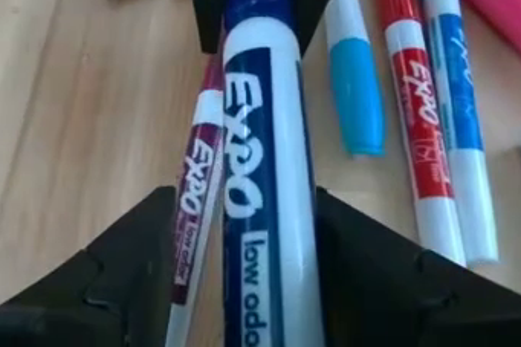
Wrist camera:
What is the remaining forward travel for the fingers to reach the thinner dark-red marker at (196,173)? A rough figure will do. 1 inch
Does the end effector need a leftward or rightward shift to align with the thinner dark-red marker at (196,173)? Left
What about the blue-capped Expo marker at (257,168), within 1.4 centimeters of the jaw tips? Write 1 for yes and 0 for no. 0
